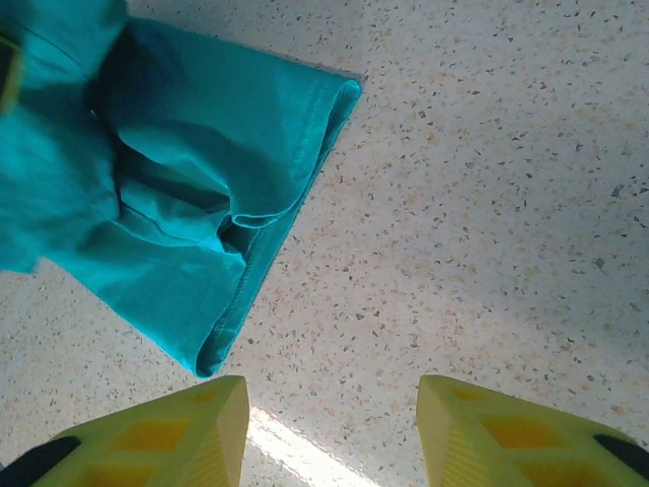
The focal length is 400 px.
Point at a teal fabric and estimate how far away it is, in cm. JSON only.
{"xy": [193, 169], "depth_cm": 24.9}
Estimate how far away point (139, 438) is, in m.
0.071
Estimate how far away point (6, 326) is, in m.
0.357
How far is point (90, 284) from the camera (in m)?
0.292
